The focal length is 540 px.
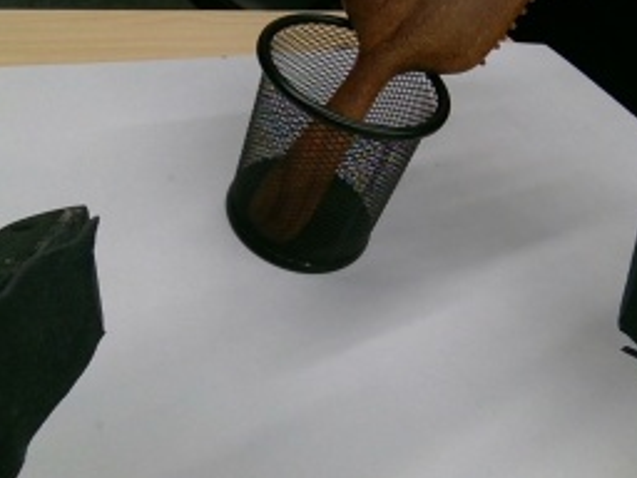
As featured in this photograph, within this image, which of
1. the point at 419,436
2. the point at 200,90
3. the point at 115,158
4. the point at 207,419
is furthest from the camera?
the point at 200,90

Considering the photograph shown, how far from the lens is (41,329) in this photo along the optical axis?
0.075 m

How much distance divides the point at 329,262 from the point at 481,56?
0.411 feet

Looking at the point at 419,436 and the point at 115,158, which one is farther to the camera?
the point at 115,158

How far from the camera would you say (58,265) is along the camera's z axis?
0.078 m

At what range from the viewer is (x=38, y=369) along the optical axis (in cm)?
7.4

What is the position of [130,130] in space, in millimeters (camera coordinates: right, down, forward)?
(-109, -63, 315)

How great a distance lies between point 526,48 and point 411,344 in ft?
1.417

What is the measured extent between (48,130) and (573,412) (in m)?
0.317

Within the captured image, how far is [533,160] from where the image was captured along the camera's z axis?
0.424 m

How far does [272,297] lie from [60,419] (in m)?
0.105

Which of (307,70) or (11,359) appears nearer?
(11,359)

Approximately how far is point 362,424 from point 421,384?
0.039 m

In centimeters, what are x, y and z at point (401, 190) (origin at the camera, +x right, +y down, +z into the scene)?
(5.4, -3.2, 35.2)

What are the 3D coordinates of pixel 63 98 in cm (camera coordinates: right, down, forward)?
(-15.0, -8.3, 31.7)

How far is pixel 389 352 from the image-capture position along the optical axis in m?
0.266

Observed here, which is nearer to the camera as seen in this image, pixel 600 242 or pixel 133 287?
pixel 133 287

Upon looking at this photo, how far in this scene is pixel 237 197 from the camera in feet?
0.922

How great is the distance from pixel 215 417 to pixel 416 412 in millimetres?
92

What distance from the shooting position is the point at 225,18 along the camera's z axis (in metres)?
0.469

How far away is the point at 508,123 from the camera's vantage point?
0.450 m

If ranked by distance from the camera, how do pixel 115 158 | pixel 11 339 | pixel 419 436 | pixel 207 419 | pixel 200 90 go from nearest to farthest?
pixel 11 339, pixel 207 419, pixel 419 436, pixel 115 158, pixel 200 90

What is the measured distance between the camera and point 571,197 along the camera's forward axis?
15.94 inches
